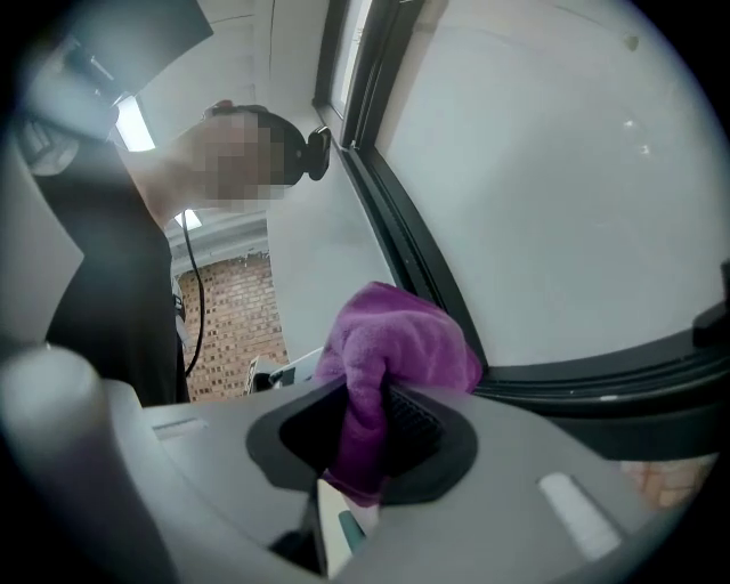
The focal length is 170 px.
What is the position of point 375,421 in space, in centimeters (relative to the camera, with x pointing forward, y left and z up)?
(8.3, -0.6, -7.4)

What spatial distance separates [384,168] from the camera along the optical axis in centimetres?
41.0

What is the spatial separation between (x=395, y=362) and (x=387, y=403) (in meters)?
0.024

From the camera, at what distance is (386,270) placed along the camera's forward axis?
0.386 m

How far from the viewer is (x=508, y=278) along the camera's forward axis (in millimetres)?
221

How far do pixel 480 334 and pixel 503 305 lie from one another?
0.256 feet

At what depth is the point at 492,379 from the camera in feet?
0.756

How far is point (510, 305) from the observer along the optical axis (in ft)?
0.733

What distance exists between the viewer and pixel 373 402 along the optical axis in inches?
3.39

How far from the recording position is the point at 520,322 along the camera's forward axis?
21.0cm

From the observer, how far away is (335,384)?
86 millimetres

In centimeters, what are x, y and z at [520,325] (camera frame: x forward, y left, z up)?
(21.0, -24.0, -5.5)

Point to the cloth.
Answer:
[392,341]
